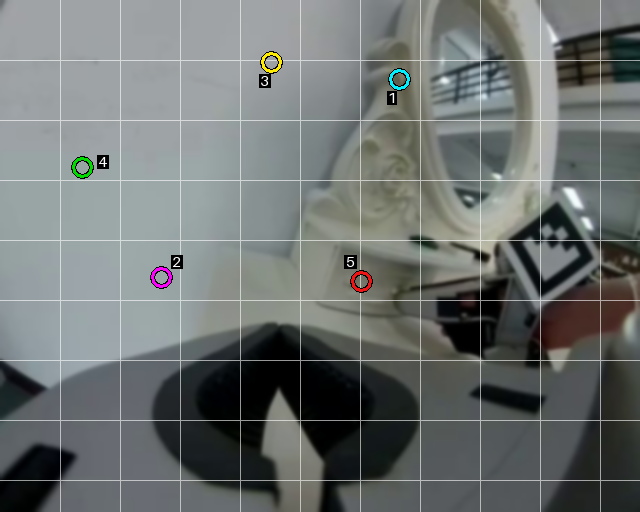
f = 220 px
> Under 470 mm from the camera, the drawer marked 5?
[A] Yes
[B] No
[A]
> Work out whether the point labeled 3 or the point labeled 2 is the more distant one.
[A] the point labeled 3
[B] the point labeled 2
[B]
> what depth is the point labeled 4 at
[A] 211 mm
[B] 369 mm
[A]
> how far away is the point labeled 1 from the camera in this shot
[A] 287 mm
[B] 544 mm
[A]
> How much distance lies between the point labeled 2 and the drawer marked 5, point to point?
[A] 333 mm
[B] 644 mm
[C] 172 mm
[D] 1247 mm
[A]
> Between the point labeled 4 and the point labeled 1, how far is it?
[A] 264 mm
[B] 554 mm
[B]
